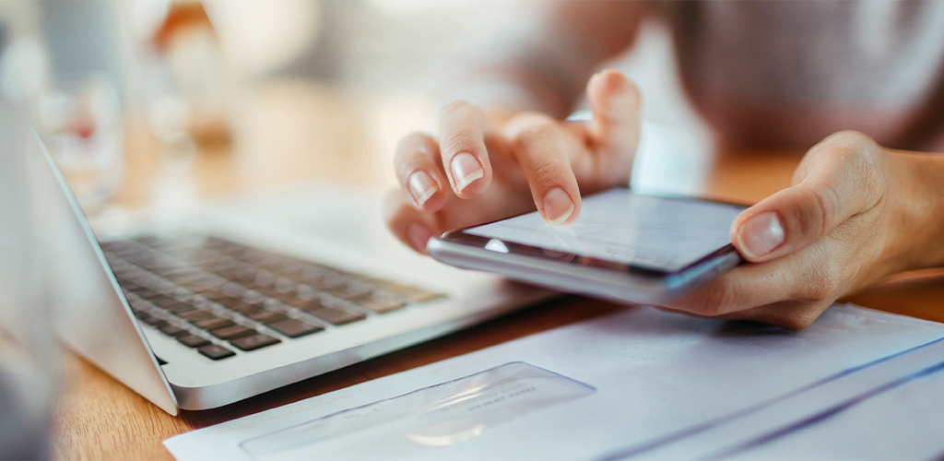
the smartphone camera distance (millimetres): 318
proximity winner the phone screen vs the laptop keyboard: phone screen
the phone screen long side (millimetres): 114
